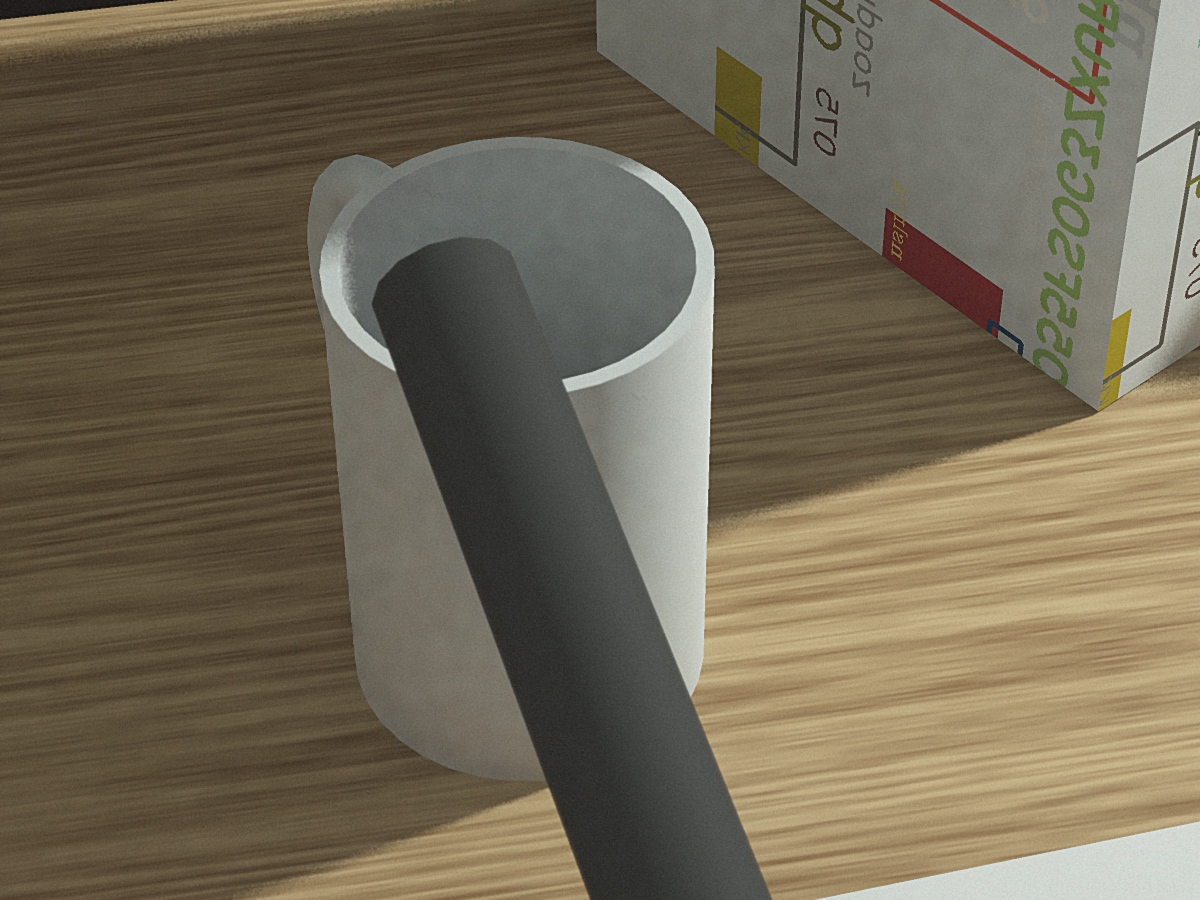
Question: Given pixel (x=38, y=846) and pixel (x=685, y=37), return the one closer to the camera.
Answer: Pixel (x=38, y=846) is closer.

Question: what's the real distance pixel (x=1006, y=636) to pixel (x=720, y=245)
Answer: Roughly 4.9 in.

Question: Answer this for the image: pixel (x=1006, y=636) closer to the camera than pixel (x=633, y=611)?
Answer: No

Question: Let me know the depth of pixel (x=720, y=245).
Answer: I'd estimate 25.9 in.

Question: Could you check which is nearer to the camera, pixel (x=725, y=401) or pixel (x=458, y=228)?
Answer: Should be pixel (x=458, y=228).

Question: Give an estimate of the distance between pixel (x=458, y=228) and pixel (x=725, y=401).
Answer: Somewhere around 4.0 in.

